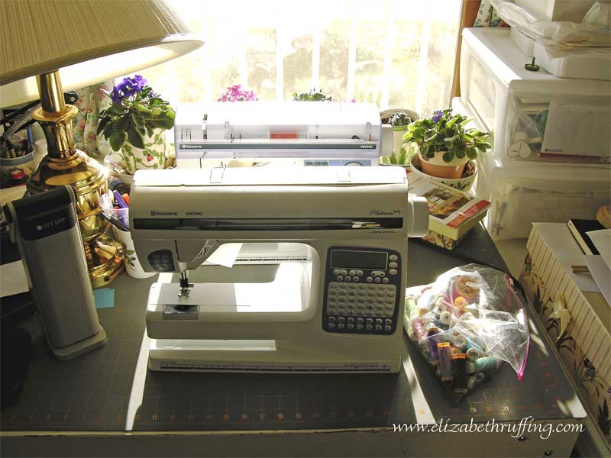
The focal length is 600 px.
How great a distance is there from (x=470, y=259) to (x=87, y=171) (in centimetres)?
78

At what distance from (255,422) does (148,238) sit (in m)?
0.32

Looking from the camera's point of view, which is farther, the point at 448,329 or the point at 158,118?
the point at 158,118

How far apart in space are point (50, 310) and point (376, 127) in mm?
700

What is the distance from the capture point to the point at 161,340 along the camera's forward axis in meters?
0.99

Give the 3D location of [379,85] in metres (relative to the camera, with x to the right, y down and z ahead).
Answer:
(0.23, -0.45, 1.86)

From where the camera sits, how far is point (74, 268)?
94 cm

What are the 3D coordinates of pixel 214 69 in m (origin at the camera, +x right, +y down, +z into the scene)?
(-0.28, -0.49, 1.82)

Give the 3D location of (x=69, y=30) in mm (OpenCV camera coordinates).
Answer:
(-288, -242, 728)

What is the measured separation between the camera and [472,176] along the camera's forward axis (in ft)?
4.61

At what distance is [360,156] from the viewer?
4.06 ft

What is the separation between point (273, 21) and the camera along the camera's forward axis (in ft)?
5.70

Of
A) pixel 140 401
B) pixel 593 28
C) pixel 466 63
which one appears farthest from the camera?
pixel 466 63

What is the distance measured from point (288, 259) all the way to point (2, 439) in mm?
533

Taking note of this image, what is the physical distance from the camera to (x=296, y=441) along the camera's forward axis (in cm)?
91

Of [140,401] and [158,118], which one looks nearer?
[140,401]

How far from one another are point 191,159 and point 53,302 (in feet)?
1.40

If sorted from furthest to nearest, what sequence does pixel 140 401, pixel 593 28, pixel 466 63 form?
pixel 466 63 → pixel 593 28 → pixel 140 401

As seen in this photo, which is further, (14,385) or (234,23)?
(234,23)

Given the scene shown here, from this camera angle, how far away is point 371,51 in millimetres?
1793

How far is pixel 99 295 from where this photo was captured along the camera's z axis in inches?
44.8

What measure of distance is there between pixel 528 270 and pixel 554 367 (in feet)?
1.00

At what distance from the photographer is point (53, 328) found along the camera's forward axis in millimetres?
970
